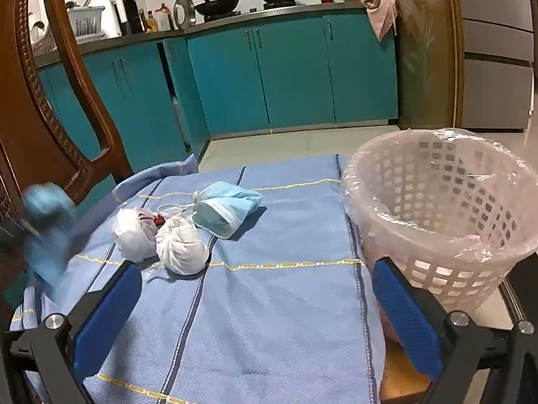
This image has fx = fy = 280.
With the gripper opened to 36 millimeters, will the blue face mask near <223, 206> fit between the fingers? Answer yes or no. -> no
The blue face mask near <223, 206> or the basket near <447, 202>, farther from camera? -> Farther: the basket
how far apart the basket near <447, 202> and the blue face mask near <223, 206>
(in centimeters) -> Around 37.1 centimeters.
